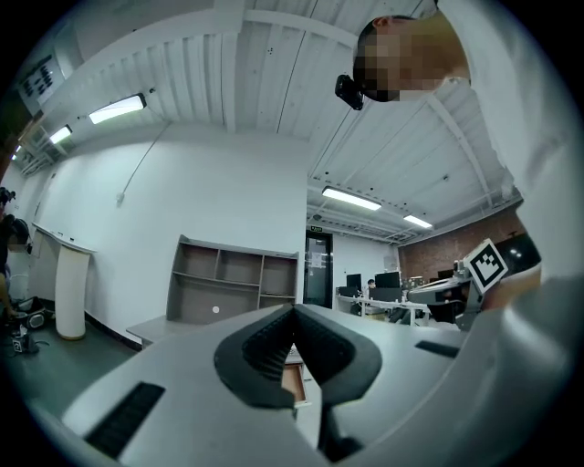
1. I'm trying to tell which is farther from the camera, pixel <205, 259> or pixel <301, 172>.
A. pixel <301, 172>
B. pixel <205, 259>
A. pixel <301, 172>
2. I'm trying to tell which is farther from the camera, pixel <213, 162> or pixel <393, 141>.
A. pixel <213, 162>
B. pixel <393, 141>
B. pixel <393, 141>
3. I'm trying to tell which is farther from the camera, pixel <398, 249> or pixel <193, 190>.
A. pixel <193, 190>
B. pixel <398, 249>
B. pixel <398, 249>
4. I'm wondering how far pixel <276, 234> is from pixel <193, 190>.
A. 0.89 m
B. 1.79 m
A. 0.89 m
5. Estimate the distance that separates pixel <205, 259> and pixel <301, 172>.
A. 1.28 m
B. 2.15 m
A. 1.28 m
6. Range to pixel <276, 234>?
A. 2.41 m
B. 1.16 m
B. 1.16 m
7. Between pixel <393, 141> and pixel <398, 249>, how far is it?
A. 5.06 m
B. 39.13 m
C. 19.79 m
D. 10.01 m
A. 5.06 m
